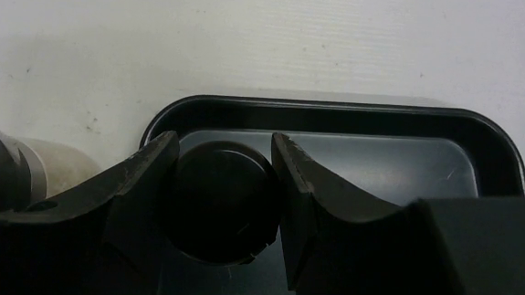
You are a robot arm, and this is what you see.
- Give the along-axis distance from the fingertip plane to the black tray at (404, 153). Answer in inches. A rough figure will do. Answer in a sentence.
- Moving straight along its axis, the tool tip reaches the level of the black tray at (404, 153) after 2 in.
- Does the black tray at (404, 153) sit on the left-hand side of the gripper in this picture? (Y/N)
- N
